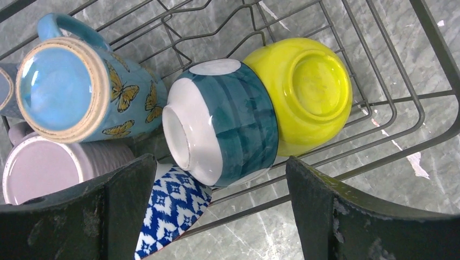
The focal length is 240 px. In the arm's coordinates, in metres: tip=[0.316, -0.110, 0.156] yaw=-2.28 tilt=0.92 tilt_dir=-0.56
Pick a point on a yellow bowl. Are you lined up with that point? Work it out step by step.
Yellow bowl: at (299, 69)
Spot straight below the gripper: (225, 156)
Gap right in the image ≈ 0.053 m
Gap up in the image ≈ 0.068 m
Image right, in the arm's axes = (cos(yaw), sin(yaw)) = (cos(-2.28), sin(-2.28)) = (-0.651, -0.759)
Image up, in the arm's axes = (-sin(yaw), cos(yaw)) = (0.759, -0.651)
Move = gap right × image right + gap up × image up = 0.053 × (-0.651, -0.759) + 0.068 × (0.759, -0.651) = (0.017, -0.084) m
Target = tip + move = (0.316, -0.110) + (0.017, -0.084) = (0.333, -0.194) m
Distance to move = √(0.017² + (-0.084)²) = 0.086 m
Lined up (within 0.02 m)? 0.086 ≥ 0.02, so no
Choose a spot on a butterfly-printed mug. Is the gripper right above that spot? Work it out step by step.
Butterfly-printed mug: at (91, 97)
Spot straight below the gripper: (225, 156)
Gap right in the image ≈ -0.102 m
Gap up in the image ≈ 0.043 m
Image right, in the arm's axes = (cos(yaw), sin(yaw)) = (cos(-2.28), sin(-2.28)) = (-0.651, -0.759)
Image up, in the arm's axes = (-sin(yaw), cos(yaw)) = (0.759, -0.651)
Move = gap right × image right + gap up × image up = -0.102 × (-0.651, -0.759) + 0.043 × (0.759, -0.651) = (0.099, 0.049) m
Target = tip + move = (0.316, -0.110) + (0.099, 0.049) = (0.415, -0.061) m
Distance to move = √(0.099² + 0.049²) = 0.110 m
Lined up (within 0.02 m)? 0.110 ≥ 0.02, so no
